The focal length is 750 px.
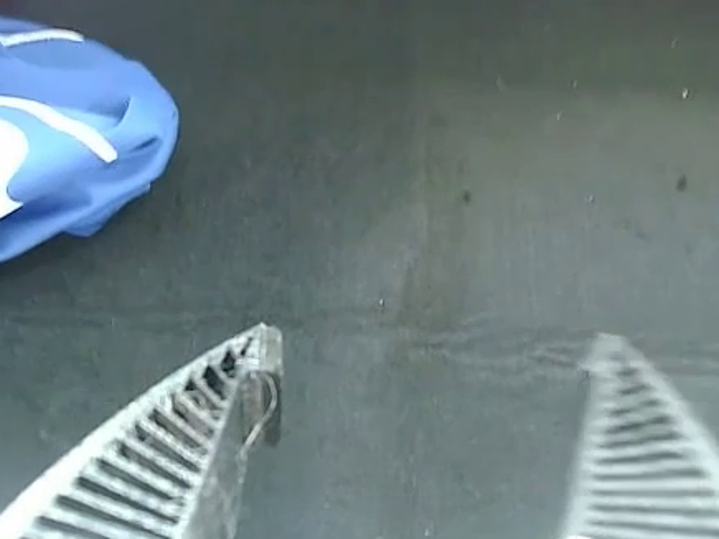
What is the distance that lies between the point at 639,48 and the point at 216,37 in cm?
22.7

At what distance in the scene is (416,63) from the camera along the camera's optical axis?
386 mm

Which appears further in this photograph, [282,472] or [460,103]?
[460,103]

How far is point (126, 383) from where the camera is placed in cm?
29.9

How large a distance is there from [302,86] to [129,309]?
0.463ft

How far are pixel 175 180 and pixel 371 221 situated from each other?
0.304 ft

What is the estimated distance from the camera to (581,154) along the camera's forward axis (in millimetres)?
381

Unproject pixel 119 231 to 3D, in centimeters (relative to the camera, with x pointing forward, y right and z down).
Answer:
(32.3, -10.6, -1.7)

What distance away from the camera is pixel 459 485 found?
309 millimetres

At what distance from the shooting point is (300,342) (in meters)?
0.32

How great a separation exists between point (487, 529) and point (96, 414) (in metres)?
0.16

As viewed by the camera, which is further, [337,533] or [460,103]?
[460,103]

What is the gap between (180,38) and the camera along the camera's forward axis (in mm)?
368

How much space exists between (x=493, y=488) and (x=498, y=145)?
16.2cm

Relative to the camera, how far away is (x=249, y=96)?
36.2 centimetres

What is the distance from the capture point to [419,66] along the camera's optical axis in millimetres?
386

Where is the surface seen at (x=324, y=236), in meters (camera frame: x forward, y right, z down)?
(0.340, -0.016, -0.015)

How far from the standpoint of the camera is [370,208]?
349 millimetres

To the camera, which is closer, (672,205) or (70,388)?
(70,388)

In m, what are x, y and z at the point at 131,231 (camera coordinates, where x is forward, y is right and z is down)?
(0.324, -0.101, -0.017)

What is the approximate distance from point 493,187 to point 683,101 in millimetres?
121
